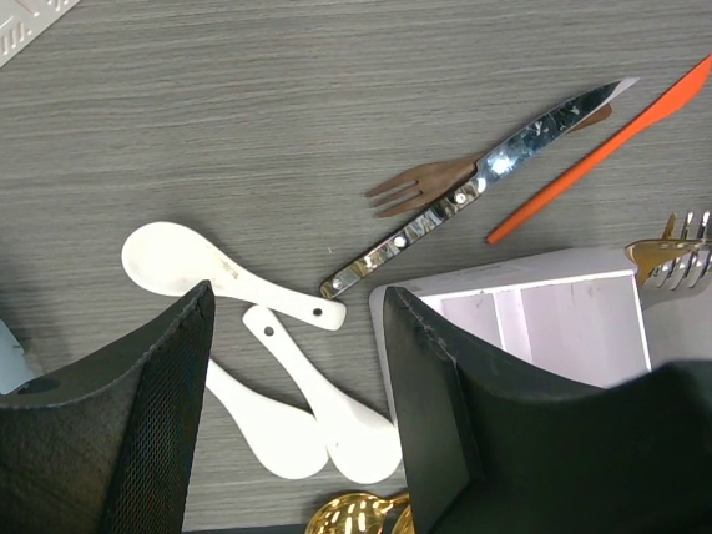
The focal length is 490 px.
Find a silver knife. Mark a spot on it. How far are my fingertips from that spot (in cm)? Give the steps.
Where the fingertips would meet: pixel (303, 297), depth ≈ 14.9 cm
Silver knife: pixel (505, 159), depth ≈ 30.0 cm
Forward = object depth - fingertip depth = 30.0 - 14.9 = 15.1 cm
Right of the fingertips ≈ 12.1 cm
Down from the fingertips ≈ -6.6 cm
Total distance = √(forward² + right² + down²) = √(15.1² + 12.1² + (-6.6)²) = 20.4 cm
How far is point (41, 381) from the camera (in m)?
0.08
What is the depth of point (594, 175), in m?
0.31
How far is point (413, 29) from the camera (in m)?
0.31
